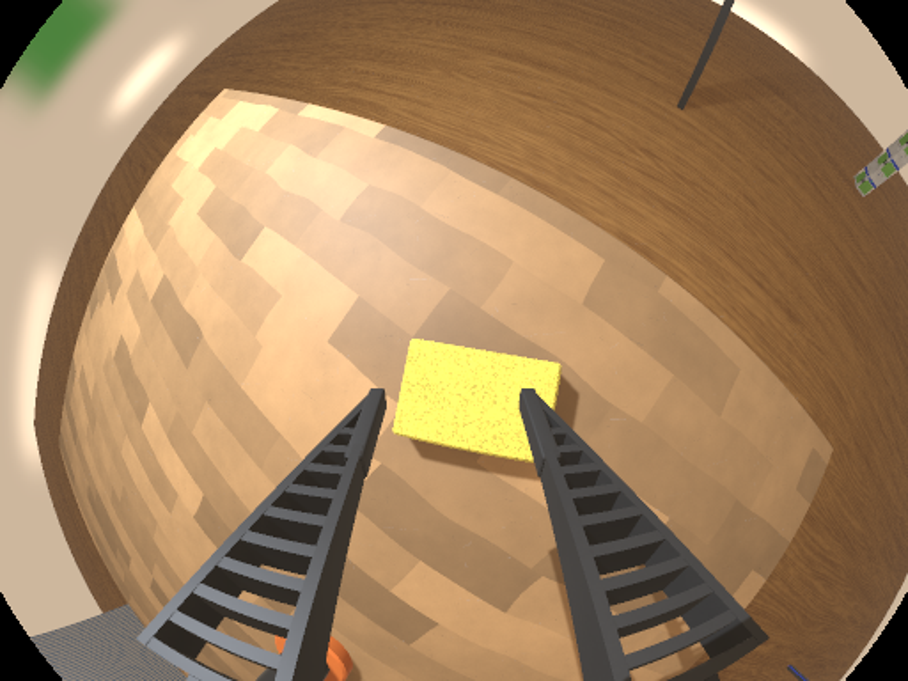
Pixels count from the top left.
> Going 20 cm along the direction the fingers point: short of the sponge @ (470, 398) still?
no
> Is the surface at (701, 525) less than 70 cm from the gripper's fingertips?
yes
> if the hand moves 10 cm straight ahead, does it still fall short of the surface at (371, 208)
yes
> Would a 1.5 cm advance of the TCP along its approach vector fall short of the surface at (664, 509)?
yes
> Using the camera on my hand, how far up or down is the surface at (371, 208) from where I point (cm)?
up 6.8
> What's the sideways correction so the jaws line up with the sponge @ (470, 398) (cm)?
right 1.2
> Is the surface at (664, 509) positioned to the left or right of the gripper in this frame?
right
